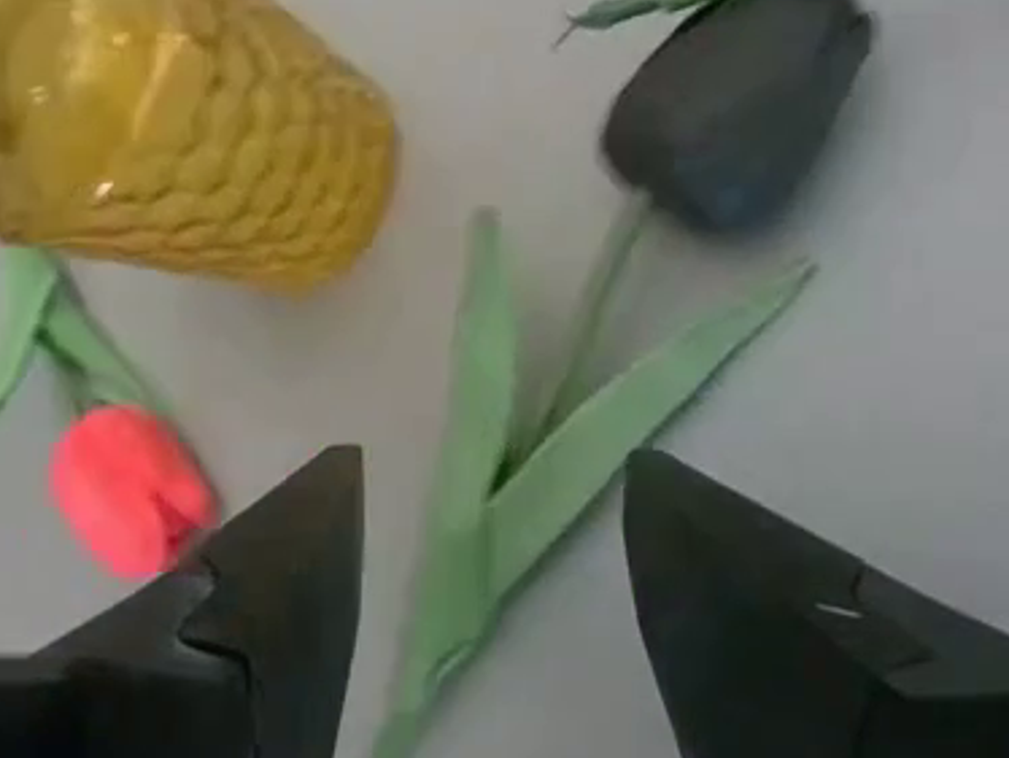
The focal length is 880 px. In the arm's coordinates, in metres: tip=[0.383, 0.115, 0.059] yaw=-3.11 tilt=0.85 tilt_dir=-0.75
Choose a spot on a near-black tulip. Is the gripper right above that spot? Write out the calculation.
Near-black tulip: pixel (737, 95)
Going straight down, the gripper lands at: (691, 485)
Error right in the image ≈ 0.021 m
Error up in the image ≈ 0.059 m
Image right, in the arm's axes = (cos(yaw), sin(yaw)) = (cos(-3.11), sin(-3.11)) = (-1.000, -0.032)
Image up, in the arm's axes = (-sin(yaw), cos(yaw)) = (0.032, -1.000)
Move = error right * image right + error up * image up = 0.021 * (-1.000, -0.032) + 0.059 * (0.032, -1.000) = (-0.019, -0.060) m
Target = tip + move = (0.383, 0.115) + (-0.019, -0.060) = (0.364, 0.055) m
Length of the move = sqrt((-0.019)^2 + (-0.060)^2) = 0.063 m
Lined up (within 0.02 m)? 0.063 >= 0.02, so no
